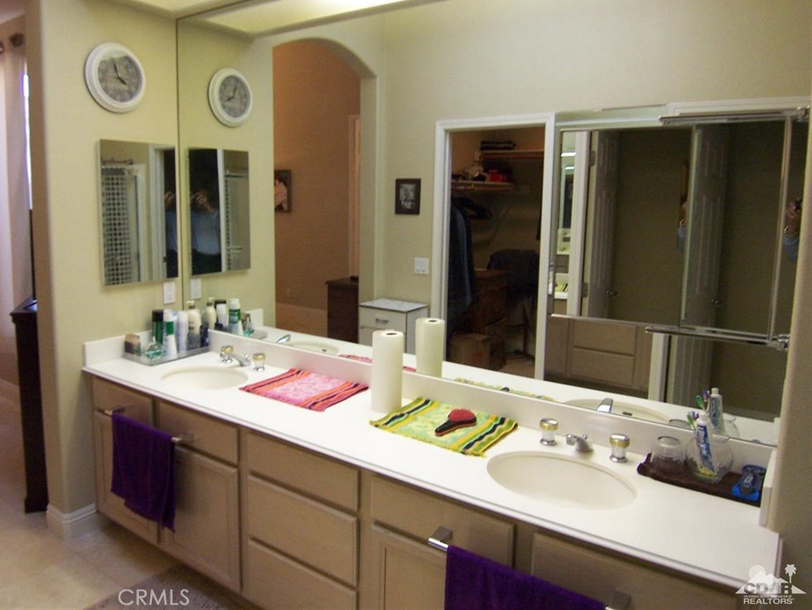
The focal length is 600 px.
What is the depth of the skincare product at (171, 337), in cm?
290.3
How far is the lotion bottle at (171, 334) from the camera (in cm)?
290.3
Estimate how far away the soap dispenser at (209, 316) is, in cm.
312.2
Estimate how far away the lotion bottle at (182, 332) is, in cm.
297.2
